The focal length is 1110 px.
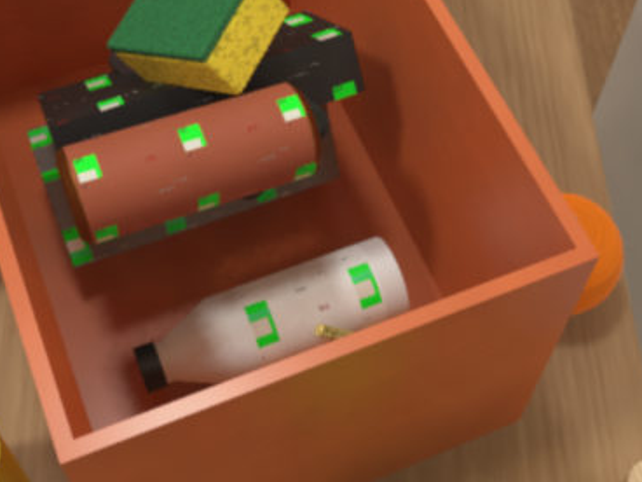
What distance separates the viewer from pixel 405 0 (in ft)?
2.050

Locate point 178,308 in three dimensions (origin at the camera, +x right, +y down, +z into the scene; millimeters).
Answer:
(-95, 45, 743)

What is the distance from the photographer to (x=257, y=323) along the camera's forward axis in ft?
2.222

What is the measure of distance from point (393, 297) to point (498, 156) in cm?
15.3

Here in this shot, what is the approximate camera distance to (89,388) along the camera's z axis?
0.714m

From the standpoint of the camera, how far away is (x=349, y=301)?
0.689 meters

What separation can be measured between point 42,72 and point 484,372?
1.375 ft

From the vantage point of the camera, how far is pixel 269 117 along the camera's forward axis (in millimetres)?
581

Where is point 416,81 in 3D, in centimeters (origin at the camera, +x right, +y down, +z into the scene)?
(5.7, -9.5, 65.4)

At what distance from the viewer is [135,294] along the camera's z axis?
0.747 m

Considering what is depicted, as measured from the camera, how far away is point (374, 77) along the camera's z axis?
0.729m

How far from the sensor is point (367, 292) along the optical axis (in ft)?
2.269

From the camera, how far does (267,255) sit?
0.763 m

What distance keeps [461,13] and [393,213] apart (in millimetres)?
199

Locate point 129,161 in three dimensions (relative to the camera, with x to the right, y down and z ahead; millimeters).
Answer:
(-97, -40, 562)
